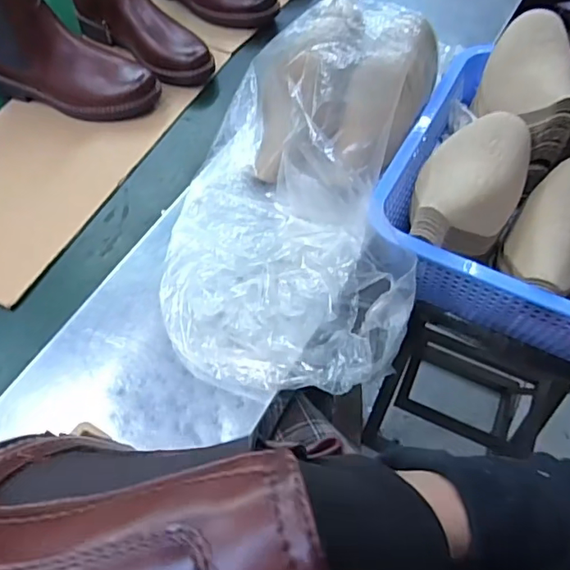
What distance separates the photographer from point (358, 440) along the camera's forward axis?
117.6cm

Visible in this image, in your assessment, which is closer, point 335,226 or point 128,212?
point 335,226

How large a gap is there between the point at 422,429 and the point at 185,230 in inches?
33.45

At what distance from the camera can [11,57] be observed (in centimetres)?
71.7

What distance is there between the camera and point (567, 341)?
568 millimetres

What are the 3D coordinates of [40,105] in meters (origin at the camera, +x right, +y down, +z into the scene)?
(-0.358, -0.263, 0.758)

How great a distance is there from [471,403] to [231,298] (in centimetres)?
96.0

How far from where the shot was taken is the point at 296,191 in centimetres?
59.9

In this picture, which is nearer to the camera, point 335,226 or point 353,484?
point 353,484

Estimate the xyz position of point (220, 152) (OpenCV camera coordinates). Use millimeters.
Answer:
(-80, -164, 649)

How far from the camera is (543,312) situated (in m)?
0.545

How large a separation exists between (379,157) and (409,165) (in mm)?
53

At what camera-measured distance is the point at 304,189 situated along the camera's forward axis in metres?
0.590

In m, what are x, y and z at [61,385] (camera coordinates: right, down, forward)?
(-0.220, 0.098, 0.513)

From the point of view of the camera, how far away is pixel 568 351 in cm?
58.7

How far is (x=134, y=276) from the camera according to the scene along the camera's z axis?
58.2cm

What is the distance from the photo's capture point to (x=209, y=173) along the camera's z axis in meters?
0.645

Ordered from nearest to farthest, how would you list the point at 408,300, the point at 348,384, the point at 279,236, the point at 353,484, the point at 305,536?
the point at 305,536
the point at 353,484
the point at 348,384
the point at 408,300
the point at 279,236

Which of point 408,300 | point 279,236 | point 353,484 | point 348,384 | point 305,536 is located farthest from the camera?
point 279,236

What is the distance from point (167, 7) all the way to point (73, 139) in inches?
13.48

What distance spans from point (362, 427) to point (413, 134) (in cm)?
74.9

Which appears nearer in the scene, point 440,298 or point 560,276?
point 560,276

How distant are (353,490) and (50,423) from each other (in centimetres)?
37.6
